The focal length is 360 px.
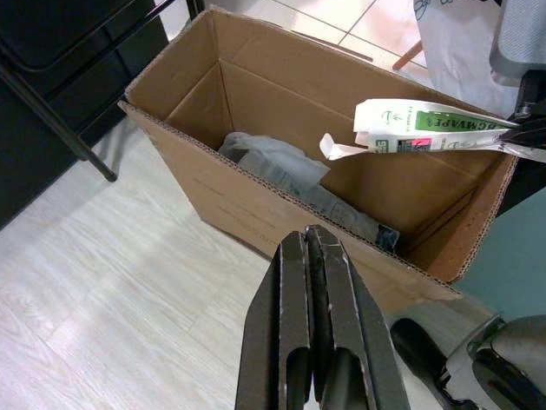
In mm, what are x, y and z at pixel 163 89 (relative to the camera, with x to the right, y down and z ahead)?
(-143, -151, 465)

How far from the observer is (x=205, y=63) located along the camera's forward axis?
0.510 m

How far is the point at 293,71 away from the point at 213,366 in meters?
0.533

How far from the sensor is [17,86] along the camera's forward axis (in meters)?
0.549

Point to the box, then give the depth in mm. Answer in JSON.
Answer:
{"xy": [223, 198], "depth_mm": 506}

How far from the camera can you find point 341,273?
7.9 centimetres

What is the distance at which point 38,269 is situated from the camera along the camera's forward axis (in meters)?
0.751

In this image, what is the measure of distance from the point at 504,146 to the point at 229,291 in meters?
0.535

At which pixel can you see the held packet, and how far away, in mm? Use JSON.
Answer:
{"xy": [423, 134], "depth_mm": 392}

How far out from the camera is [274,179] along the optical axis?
2.103ft

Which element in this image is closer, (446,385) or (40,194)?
(446,385)

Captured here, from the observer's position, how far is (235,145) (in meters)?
0.645

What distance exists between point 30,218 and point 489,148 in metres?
0.892

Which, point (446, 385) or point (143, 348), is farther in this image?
point (143, 348)

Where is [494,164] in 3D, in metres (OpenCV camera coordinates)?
(0.270, -0.049, 0.425)

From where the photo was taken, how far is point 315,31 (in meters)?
0.990

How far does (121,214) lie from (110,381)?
33.9cm

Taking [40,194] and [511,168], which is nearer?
[511,168]

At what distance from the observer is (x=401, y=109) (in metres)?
0.389
